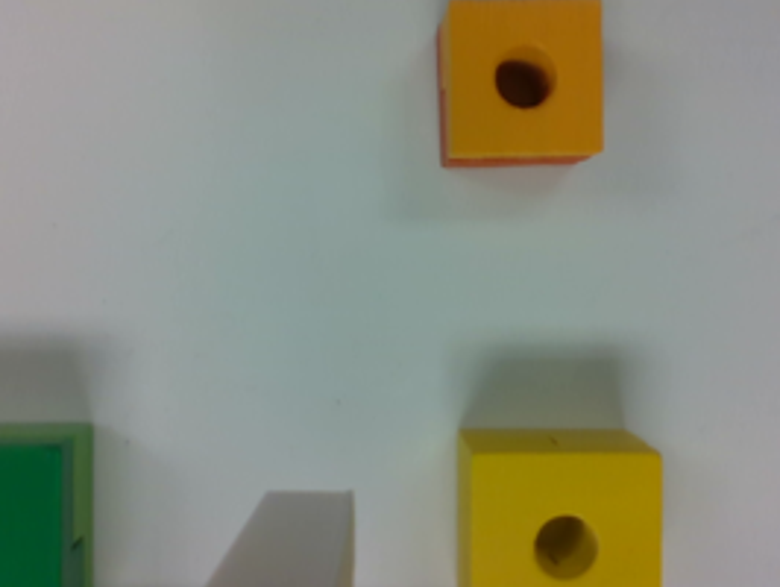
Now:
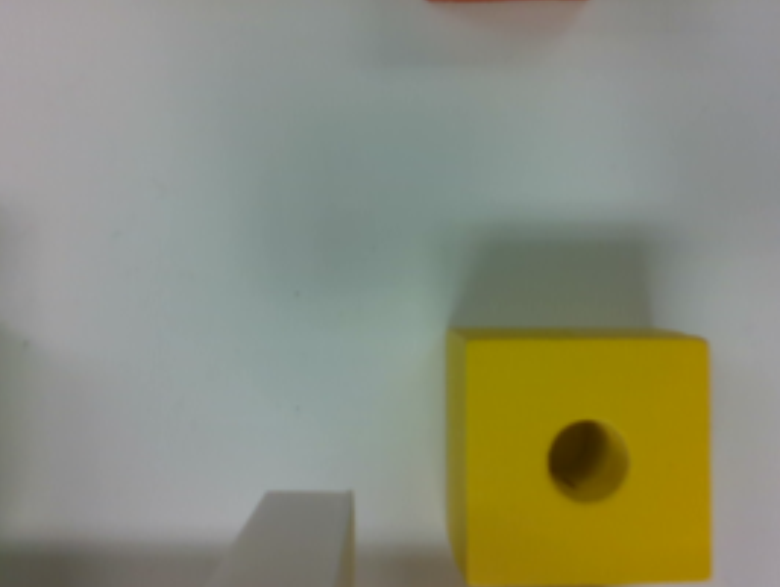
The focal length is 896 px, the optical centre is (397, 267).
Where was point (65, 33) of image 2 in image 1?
[158, 196]
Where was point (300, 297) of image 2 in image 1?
[341, 404]
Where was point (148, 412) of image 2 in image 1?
[221, 495]
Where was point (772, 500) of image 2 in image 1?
[720, 567]
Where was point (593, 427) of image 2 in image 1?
[572, 519]
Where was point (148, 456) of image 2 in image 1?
[221, 529]
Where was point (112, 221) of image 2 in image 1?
[194, 344]
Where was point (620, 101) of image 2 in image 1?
[599, 245]
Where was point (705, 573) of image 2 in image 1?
out of view
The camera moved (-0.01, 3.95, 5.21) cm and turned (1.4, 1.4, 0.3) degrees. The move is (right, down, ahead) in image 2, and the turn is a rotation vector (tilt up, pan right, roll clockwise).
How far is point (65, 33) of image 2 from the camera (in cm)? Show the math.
In image 1: (158, 196)
Lens distortion: small
With the camera's turn undone = (158, 196) rotated by (-1.4, -1.4, -0.3) degrees = (134, 219)
Shift in y = 219 - 33 = 186 px
Pixels from centre = 219 - 267 = -48 px
Depth = (focal length * move down - pixels from centre * move ahead) / shift = (896 * 3.95 - (-48) * 5.21) / 186 = (3539.2 - (-250.08)) / 186 = 3789.28 / 186 = 20.4 cm
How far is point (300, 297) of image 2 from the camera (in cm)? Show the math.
In image 1: (341, 404)
Lens distortion: small
With the camera's turn undone = (341, 404) rotated by (-1.4, -1.4, -0.3) degrees = (319, 427)
Shift in y = 427 - 297 = 130 px
Pixels from centre = 427 - 267 = 160 px
Depth = (focal length * move down - pixels from centre * move ahead) / shift = (896 * 3.95 - 160 * 5.21) / 130 = (3539.2 - 833.6) / 130 = 2705.6 / 130 = 20.8 cm
